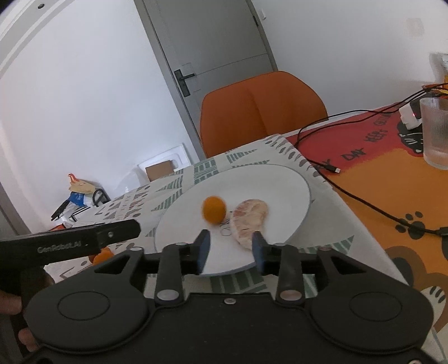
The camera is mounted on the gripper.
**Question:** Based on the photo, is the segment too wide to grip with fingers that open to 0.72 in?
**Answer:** yes

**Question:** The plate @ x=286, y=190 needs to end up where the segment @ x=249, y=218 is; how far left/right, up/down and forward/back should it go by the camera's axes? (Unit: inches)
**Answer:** left by 2.0, down by 1.3 and back by 0.7

